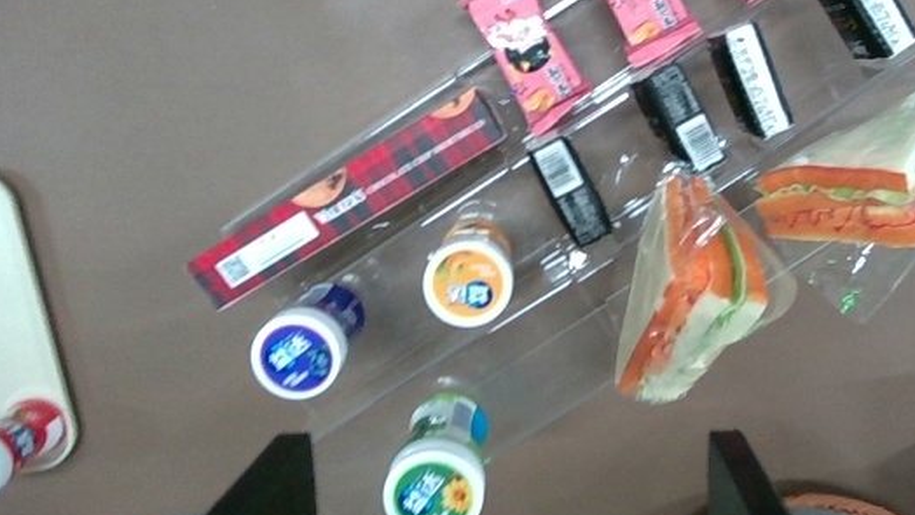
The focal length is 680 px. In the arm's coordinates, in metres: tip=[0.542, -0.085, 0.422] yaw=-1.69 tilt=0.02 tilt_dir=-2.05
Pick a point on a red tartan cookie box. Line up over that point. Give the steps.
Red tartan cookie box: at (444, 140)
Going straight down, the gripper lands at: (539, 204)
Offset right in the image: about -0.061 m
Offset up in the image: about 0.059 m
Image right, in the arm's axes = (cos(yaw), sin(yaw)) = (cos(-1.69), sin(-1.69)) = (-0.119, -0.993)
Image up, in the arm's axes = (-sin(yaw), cos(yaw)) = (0.993, -0.119)
Move = offset right * image right + offset up * image up = -0.061 * (-0.119, -0.993) + 0.059 * (0.993, -0.119) = (0.066, 0.054) m
New position = tip + move = (0.542, -0.085) + (0.066, 0.054) = (0.608, -0.031) m
Distance to move = sqrt(0.066^2 + 0.054^2) = 0.085 m
Lined up already (within 0.02 m)? 0.085 >= 0.02, so no
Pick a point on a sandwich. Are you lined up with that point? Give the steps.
Sandwich: at (879, 180)
Going straight down, the gripper lands at: (539, 204)
Offset right in the image: about 0.176 m
Offset up in the image: about 0.037 m
Image right, in the arm's axes = (cos(yaw), sin(yaw)) = (cos(-1.69), sin(-1.69)) = (-0.119, -0.993)
Image up, in the arm's axes = (-sin(yaw), cos(yaw)) = (0.993, -0.119)
Move = offset right * image right + offset up * image up = 0.176 * (-0.119, -0.993) + 0.037 * (0.993, -0.119) = (0.016, -0.179) m
New position = tip + move = (0.542, -0.085) + (0.016, -0.179) = (0.558, -0.264) m
Distance to move = sqrt(0.016^2 + (-0.179)^2) = 0.180 m
Lined up (within 0.02 m)? 0.180 >= 0.02, so no
